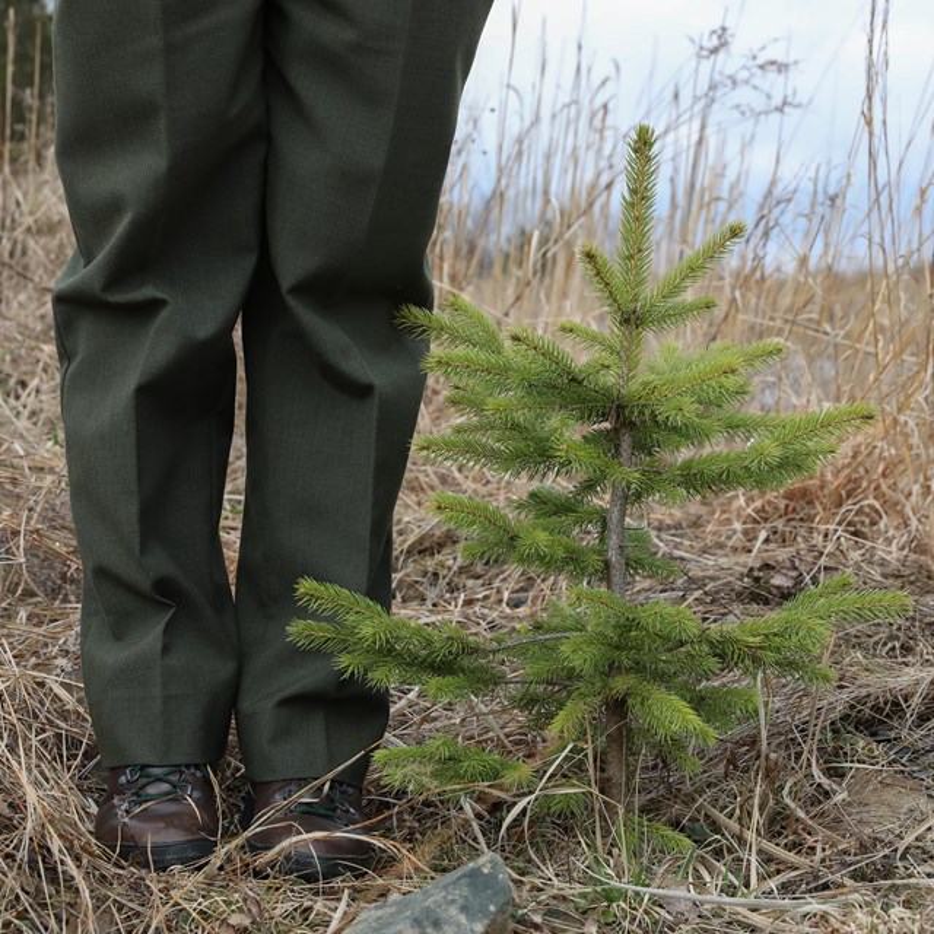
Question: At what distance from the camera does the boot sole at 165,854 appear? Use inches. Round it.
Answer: 61 in

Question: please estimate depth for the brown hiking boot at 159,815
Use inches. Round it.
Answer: 61 in

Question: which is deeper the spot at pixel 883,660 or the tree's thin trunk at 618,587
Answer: the spot at pixel 883,660

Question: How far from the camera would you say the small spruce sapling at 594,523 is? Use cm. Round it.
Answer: 159 cm

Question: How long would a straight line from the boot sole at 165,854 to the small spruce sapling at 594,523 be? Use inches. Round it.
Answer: 19 in

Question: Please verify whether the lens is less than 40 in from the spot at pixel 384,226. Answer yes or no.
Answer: no

